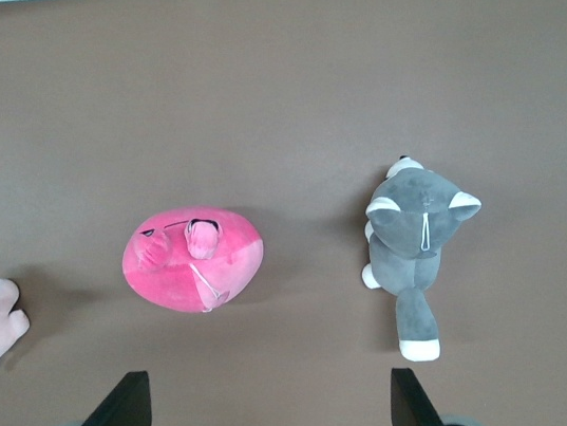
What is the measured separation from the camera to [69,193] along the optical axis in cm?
65.9

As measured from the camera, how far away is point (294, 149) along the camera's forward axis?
0.643m

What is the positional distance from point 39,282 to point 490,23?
0.821 m

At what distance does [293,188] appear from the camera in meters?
0.644

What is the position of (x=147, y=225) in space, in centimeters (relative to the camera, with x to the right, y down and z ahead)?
(-17.0, 1.6, 51.6)

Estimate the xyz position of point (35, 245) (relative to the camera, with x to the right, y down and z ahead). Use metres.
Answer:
(-0.397, 0.053, 0.662)

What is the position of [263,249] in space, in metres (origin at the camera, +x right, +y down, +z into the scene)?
(-0.031, 0.059, 0.647)

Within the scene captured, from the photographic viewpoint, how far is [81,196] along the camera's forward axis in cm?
65.8

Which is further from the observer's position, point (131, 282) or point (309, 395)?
point (309, 395)

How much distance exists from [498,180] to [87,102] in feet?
2.160

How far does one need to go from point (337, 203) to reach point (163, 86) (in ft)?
1.076

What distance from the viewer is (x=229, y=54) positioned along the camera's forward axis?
645 mm

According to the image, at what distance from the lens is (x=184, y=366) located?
25.77 inches

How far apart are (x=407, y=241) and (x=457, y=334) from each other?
239 mm

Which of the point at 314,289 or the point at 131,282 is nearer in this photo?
the point at 131,282

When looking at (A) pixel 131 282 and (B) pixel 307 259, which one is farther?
(B) pixel 307 259

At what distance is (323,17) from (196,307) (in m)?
0.472

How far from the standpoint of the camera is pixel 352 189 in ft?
2.099

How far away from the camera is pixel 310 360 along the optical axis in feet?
2.120

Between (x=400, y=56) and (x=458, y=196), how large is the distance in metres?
0.265

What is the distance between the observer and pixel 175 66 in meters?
0.649
